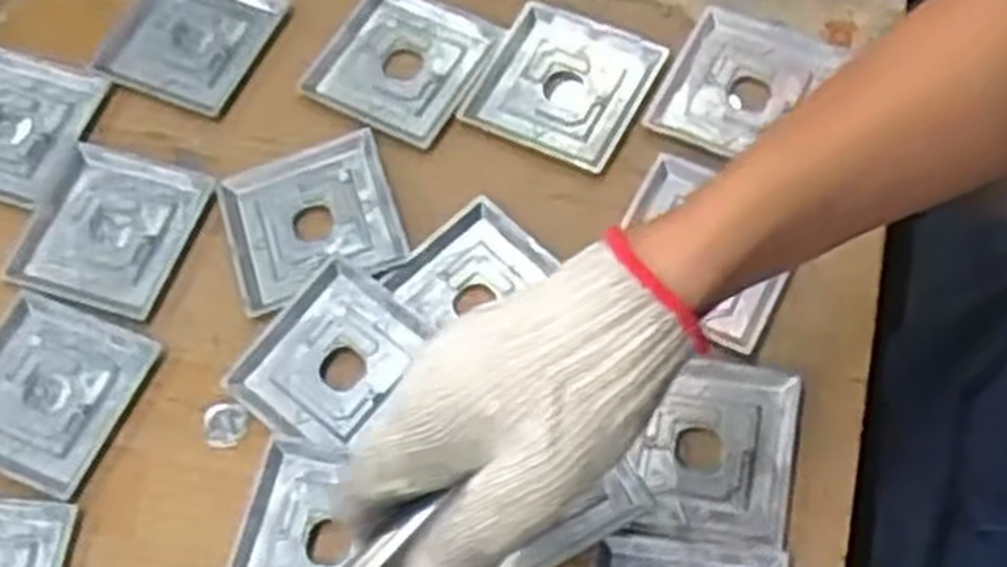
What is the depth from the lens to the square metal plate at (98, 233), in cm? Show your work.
Opposite edges: (150, 159), (70, 303)
Real span across the view ≈ 9.0 cm
Apparent span = √((150 - 70)² + (303 - 159)²) = 165 px
Focal length ≈ 1120 px
Distance from the camera = focal length × real span / apparent span = 1120 × 9.0 / 165 = 61.1 cm
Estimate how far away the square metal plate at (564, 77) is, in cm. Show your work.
Opposite edges: (498, 49), (636, 118)
Real span across the view ≈ 8.7 cm
Apparent span = √((636 - 498)² + (118 - 49)²) = 154 px
Distance from the camera = focal length × real span / apparent span = 1120 × 8.7 / 154 = 63.3 cm
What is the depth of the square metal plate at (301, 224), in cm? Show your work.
Opposite edges: (231, 254), (393, 193)
Real span across the view ≈ 9.3 cm
Apparent span = √((393 - 231)² + (254 - 193)²) = 173 px
Distance from the camera = focal length × real span / apparent span = 1120 × 9.3 / 173 = 60.2 cm
